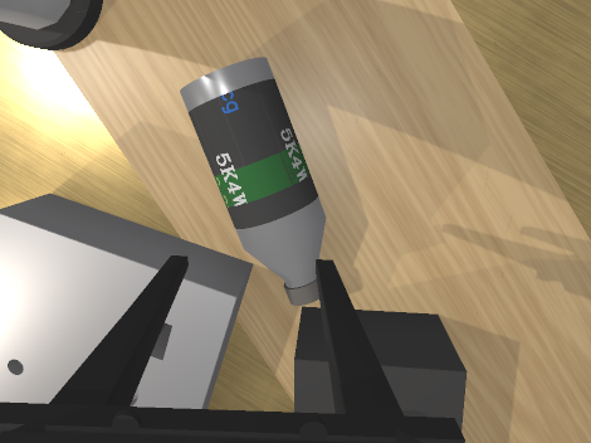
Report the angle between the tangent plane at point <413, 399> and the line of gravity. 90°
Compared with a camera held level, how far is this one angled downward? 74°
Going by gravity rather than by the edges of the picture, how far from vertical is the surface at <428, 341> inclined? 0°
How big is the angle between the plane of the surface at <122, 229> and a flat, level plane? 90°
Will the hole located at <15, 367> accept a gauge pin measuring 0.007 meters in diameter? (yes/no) Yes
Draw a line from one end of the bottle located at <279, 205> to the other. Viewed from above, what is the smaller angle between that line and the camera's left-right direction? 70°
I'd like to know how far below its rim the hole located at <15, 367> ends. 0.010 meters
